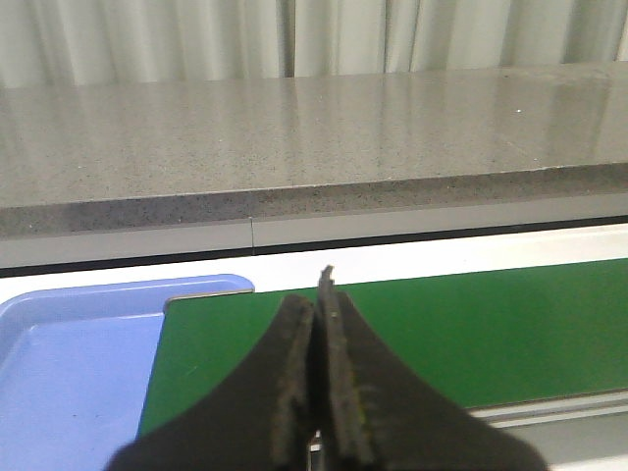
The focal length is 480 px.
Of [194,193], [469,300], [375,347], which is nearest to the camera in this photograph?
[375,347]

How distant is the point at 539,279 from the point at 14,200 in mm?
569

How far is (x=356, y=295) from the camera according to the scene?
1.416ft

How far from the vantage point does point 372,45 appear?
1147mm

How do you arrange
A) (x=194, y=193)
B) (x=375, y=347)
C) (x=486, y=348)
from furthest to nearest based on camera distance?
(x=194, y=193) > (x=486, y=348) > (x=375, y=347)

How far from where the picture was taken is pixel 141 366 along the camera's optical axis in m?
0.448

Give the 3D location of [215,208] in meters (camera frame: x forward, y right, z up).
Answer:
(0.582, -0.120, 0.006)

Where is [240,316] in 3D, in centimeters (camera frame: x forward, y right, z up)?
(40.6, -6.2, -8.7)

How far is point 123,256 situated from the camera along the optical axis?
60.4cm

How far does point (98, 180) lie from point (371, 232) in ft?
1.163

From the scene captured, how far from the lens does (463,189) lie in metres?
0.620

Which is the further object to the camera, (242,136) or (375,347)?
(242,136)

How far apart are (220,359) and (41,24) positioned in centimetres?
100.8

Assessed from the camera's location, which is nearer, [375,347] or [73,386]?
[375,347]

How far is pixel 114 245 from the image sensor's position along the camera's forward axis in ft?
1.949

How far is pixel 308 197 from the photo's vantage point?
593mm

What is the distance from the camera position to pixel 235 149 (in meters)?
0.705

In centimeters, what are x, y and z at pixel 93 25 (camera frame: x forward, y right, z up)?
(106.1, -48.4, 41.3)

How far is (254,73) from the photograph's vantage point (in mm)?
1168

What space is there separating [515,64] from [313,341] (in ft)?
4.359

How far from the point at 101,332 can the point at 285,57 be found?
843 millimetres

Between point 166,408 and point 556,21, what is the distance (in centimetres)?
125.5

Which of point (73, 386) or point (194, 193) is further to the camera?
point (194, 193)
